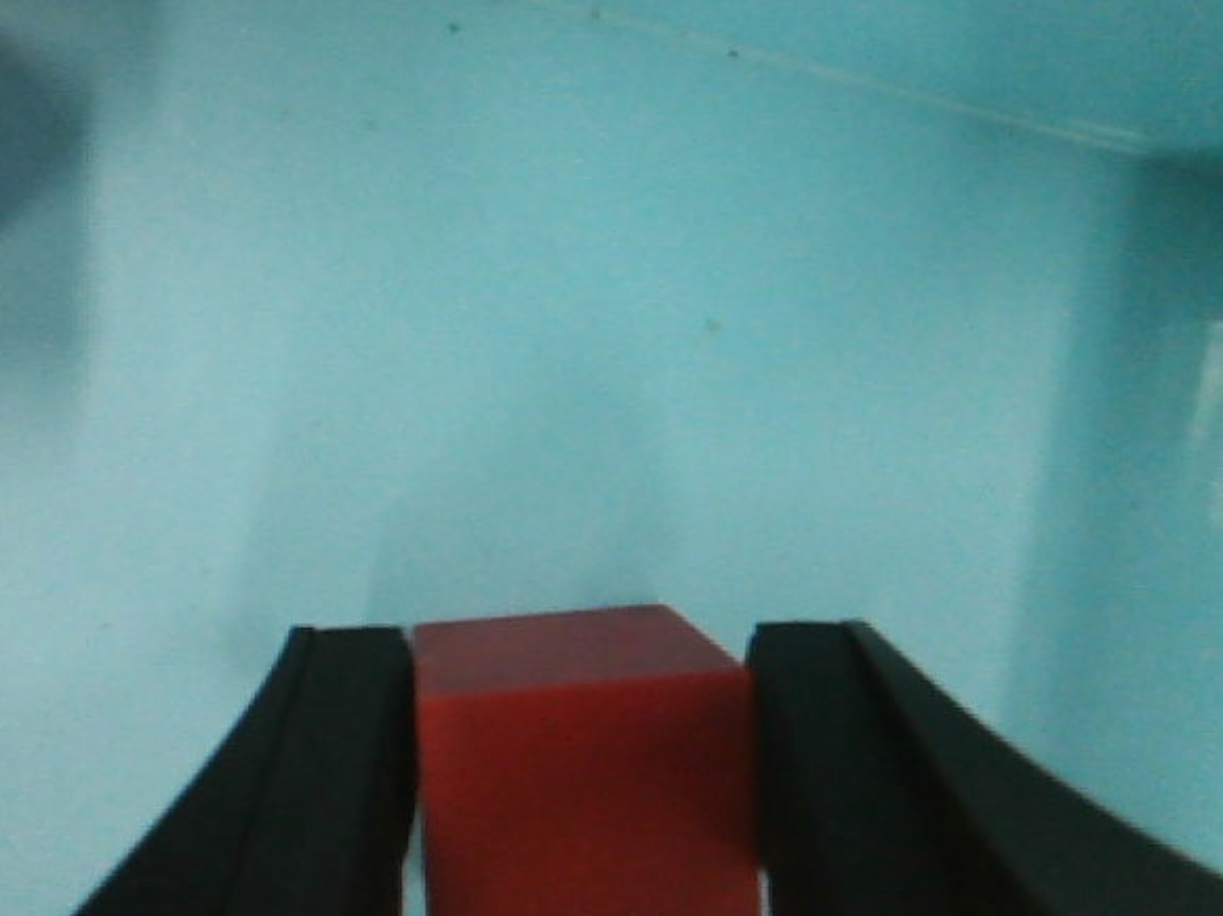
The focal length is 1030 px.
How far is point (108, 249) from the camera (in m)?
0.134
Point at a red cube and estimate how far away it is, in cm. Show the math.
Location: (586, 738)
Edge pixels: (421, 789), (752, 778)
Apparent size = √((752 − 421)² + (789 − 778)²) = 331 px
Physical size ≈ 3.5 cm
Depth = focal length × physical size / apparent size = 1030 × 3.5 / 331 = 10.9 cm
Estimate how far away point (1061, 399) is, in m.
0.163
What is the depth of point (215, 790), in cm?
8.8
